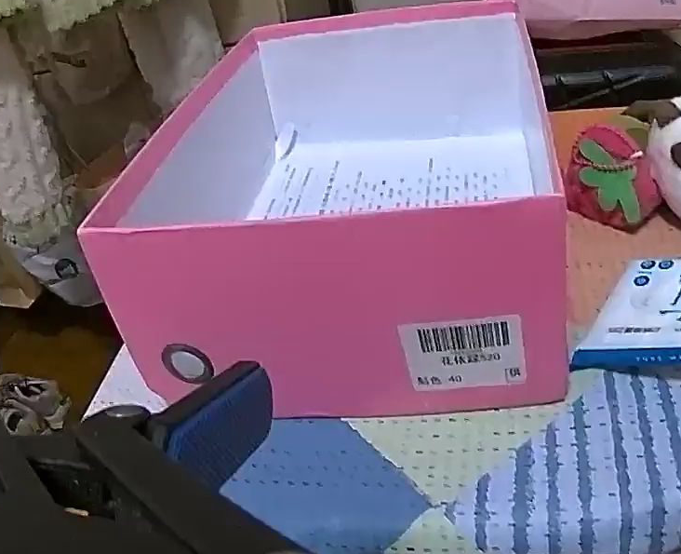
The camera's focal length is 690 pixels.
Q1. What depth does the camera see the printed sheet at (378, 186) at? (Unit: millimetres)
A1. roughly 498 mm

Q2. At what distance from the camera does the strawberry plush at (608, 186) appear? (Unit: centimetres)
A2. roughly 39.0 cm

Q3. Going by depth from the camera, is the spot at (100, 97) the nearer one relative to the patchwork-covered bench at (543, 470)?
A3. no

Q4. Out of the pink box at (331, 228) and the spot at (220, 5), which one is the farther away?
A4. the spot at (220, 5)

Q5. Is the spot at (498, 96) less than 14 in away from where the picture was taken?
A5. no

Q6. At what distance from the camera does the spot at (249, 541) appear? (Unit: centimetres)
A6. roughly 7.1 cm

